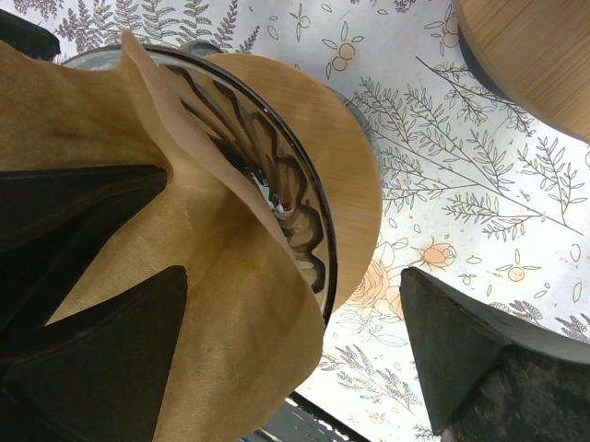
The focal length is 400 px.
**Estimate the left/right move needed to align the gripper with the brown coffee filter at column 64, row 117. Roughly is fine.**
Maybe 0.06 m to the left.

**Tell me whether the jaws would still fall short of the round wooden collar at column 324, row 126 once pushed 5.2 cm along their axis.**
no

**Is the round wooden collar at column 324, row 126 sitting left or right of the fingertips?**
The answer is right.

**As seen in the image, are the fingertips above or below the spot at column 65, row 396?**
In the image, the fingertips are above the spot at column 65, row 396.

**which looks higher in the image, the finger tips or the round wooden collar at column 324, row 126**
In the image, the round wooden collar at column 324, row 126 appears higher than the finger tips.

